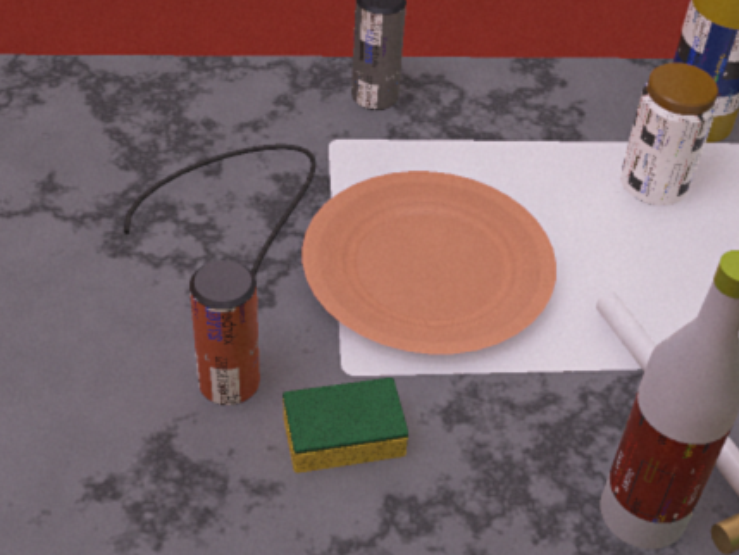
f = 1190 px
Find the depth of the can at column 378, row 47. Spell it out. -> one hundred twenty-seven centimetres
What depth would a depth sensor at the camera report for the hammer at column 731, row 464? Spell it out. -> one hundred centimetres
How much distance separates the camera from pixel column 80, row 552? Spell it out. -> ninety-five centimetres
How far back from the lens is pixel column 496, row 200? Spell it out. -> one hundred twenty-three centimetres
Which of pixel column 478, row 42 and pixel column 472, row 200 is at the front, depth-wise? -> pixel column 472, row 200
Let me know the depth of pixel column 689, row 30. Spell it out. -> one hundred twenty-six centimetres
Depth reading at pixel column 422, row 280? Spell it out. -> one hundred sixteen centimetres
